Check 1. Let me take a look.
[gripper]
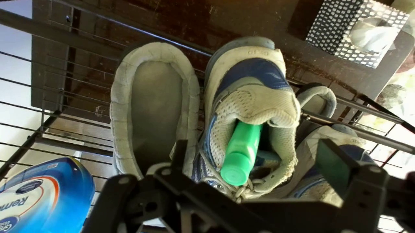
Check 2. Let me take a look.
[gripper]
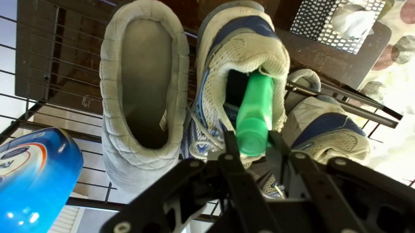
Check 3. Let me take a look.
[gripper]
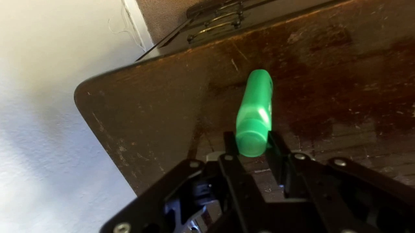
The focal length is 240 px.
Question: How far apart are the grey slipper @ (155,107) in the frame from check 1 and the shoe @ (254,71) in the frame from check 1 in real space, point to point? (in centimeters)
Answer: 11.3

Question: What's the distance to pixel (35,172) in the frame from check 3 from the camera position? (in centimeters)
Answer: 47.6

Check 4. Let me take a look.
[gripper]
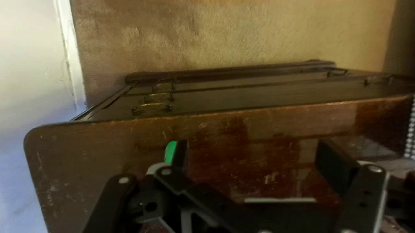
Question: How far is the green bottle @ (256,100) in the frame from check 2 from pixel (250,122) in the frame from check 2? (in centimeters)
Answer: 2.4

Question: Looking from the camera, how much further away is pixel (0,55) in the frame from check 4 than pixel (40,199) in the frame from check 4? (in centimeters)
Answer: 26.7

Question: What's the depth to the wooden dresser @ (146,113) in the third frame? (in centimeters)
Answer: 28.4

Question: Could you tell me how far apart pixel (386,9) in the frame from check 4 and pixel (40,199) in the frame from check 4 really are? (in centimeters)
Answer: 148.6

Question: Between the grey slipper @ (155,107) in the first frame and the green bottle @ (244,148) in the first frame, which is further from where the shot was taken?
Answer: grey slipper

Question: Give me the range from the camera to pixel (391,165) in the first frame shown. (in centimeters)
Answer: 40.3

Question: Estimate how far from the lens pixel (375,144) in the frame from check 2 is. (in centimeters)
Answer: 42.6

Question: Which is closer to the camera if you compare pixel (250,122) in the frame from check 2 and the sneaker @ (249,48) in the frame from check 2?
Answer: pixel (250,122) in the frame from check 2

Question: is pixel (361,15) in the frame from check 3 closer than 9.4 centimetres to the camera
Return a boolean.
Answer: false

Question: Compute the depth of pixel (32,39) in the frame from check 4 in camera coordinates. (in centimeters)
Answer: 76.6

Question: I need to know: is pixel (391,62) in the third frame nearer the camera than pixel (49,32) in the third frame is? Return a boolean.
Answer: true

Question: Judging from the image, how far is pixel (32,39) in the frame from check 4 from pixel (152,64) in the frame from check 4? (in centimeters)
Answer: 46.8

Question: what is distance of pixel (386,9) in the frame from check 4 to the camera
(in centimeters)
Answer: 113.1

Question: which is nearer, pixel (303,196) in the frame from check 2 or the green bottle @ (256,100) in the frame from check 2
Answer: pixel (303,196) in the frame from check 2

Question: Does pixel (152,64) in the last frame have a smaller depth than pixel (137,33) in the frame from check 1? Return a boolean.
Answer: false

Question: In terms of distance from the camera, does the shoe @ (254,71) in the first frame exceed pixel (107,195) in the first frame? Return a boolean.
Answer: true

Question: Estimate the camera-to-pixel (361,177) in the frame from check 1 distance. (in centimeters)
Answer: 10.8

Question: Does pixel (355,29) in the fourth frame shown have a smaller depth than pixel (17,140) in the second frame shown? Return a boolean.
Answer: false

